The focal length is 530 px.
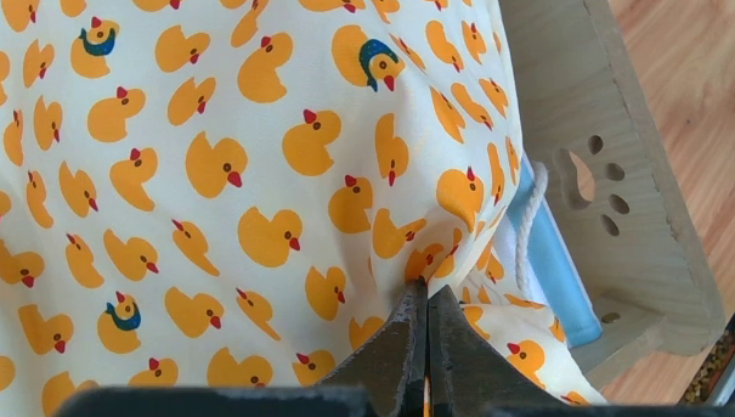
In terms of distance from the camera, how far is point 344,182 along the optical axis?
165 millimetres

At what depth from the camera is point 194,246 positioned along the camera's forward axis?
19.3cm

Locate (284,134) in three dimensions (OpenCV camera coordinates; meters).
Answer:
(-0.026, -0.023, 0.173)

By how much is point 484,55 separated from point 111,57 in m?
0.140

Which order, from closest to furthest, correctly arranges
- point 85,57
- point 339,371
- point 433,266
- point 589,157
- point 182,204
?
point 339,371
point 433,266
point 182,204
point 85,57
point 589,157

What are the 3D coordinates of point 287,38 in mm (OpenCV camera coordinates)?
(-25, -54, 173)

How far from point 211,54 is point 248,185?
1.97 inches

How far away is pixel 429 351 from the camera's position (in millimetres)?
96

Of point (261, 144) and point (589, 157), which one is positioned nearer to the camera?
point (261, 144)

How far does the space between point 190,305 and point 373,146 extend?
0.098 m

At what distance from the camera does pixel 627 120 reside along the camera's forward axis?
0.737 feet

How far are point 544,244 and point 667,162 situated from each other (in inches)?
2.74

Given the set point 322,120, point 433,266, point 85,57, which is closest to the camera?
point 433,266

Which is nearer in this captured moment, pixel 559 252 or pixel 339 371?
pixel 339 371

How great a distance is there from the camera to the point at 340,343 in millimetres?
178

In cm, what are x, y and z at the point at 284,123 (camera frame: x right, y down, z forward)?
(-2.6, -2.7, 17.3)

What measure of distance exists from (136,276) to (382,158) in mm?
115

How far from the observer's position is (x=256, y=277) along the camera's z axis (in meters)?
0.183

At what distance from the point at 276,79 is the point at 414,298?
0.293 ft

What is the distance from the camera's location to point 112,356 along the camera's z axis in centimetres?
21.6

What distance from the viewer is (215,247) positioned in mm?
188

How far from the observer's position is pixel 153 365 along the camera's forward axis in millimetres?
211

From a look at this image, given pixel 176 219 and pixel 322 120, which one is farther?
pixel 176 219
